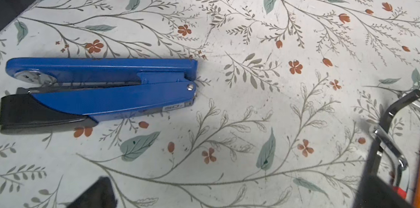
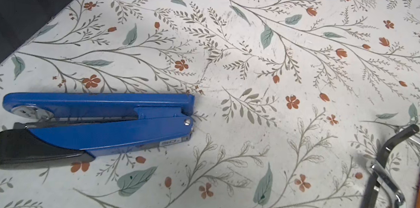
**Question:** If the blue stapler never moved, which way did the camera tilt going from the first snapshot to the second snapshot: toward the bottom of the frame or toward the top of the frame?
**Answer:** toward the top of the frame

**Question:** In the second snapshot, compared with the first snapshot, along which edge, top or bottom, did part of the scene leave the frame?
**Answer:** bottom

